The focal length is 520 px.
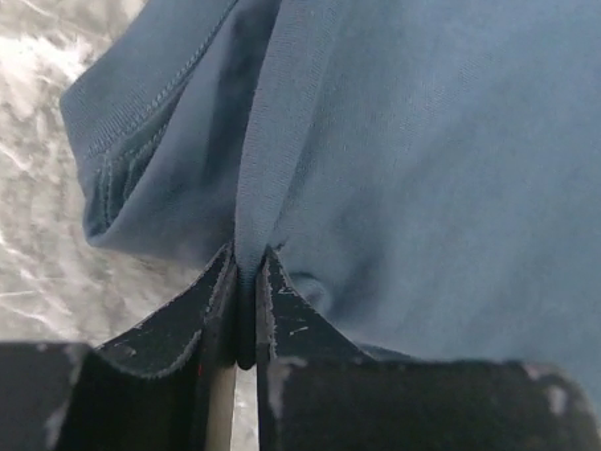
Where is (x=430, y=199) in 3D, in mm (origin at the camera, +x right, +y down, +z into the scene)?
(43, -9, 174)

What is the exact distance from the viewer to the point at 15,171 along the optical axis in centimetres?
16.1

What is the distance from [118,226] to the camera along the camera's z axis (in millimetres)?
155

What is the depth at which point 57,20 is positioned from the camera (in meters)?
0.157

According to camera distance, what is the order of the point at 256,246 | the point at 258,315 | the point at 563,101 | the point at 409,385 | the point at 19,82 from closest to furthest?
the point at 409,385
the point at 258,315
the point at 256,246
the point at 19,82
the point at 563,101

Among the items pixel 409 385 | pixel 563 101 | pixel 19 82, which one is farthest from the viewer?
pixel 563 101

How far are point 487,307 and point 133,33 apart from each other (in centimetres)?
15.0

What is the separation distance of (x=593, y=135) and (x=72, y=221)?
0.593 ft

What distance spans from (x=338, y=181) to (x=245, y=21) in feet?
0.187

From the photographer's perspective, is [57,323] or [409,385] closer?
[409,385]

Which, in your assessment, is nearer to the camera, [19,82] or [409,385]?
[409,385]

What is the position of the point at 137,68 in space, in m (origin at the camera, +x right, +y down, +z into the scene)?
(-0.050, -0.049, 0.155)

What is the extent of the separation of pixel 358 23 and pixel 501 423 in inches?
5.65

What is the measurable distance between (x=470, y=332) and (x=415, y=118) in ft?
0.255

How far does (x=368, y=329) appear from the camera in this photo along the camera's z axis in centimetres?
17.7

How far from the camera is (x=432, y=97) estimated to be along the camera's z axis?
6.56 inches

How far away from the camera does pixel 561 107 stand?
180 mm

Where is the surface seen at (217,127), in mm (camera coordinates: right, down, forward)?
(-25, -30, 156)

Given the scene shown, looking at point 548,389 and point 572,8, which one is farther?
point 572,8

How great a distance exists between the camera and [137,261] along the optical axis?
0.172 m

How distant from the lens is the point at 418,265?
0.177m

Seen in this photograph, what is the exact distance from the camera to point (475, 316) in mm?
186
